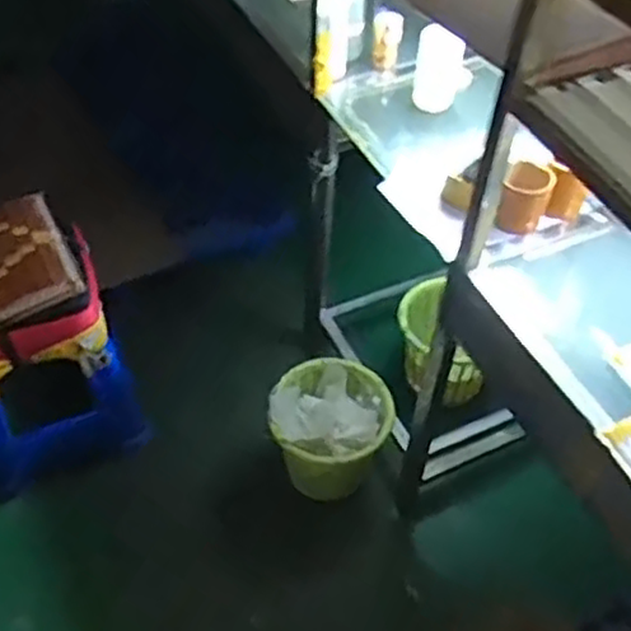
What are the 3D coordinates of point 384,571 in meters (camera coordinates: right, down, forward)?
(0.143, 0.528, 1.635)

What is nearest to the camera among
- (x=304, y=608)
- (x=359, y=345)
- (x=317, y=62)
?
(x=317, y=62)

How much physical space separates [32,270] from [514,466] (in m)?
1.025

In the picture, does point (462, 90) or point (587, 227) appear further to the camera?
point (462, 90)

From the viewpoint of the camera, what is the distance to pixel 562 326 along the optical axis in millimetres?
1437

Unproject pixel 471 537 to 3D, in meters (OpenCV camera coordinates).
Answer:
(0.324, 0.461, 1.646)

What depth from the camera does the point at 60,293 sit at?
4.831ft

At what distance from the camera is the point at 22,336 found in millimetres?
1500

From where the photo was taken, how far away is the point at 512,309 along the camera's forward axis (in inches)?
56.42

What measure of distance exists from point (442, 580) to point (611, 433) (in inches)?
29.17

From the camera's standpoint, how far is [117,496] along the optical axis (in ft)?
5.532

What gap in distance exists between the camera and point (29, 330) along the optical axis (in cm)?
151.5

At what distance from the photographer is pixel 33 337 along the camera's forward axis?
151.9 cm

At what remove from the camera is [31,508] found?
1.596 metres

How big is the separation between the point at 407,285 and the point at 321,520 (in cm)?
55.6

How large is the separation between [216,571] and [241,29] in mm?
1146

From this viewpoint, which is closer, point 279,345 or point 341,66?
point 341,66

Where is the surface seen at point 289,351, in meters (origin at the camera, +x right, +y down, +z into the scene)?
(-0.066, 0.093, 2.047)

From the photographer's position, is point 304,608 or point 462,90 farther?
point 304,608

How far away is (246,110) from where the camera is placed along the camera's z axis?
1.805 meters

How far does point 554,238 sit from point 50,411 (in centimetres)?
110.2

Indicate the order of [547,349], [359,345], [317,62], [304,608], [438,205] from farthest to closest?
[359,345]
[304,608]
[317,62]
[438,205]
[547,349]

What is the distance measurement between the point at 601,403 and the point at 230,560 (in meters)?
0.909
